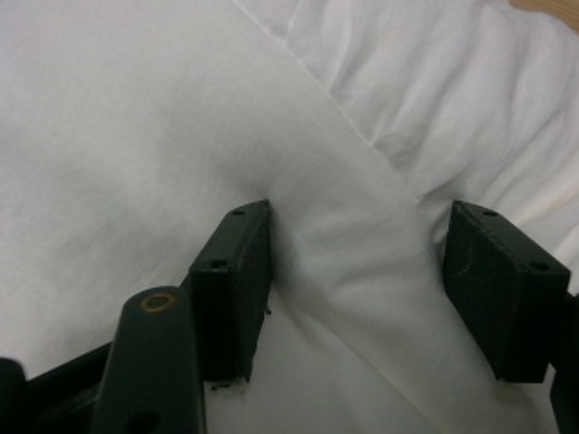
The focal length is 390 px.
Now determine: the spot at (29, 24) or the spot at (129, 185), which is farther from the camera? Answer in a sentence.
Between the spot at (29, 24) and the spot at (129, 185), the greater distance from the camera belongs to the spot at (29, 24).

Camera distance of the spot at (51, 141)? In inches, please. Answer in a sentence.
The spot at (51, 141) has a depth from the camera of 4.6 inches.

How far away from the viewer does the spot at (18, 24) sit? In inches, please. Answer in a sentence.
The distance between the lens and the spot at (18, 24) is 5.7 inches.

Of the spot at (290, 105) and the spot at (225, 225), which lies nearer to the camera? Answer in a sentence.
Weighing the spot at (290, 105) against the spot at (225, 225) for camera distance, the nearer is the spot at (225, 225).

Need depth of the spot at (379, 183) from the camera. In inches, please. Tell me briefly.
The spot at (379, 183) is at a depth of 4.0 inches.

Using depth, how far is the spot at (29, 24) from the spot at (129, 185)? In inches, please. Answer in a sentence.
A string stretched from the spot at (29, 24) to the spot at (129, 185) would measure 3.3 inches.

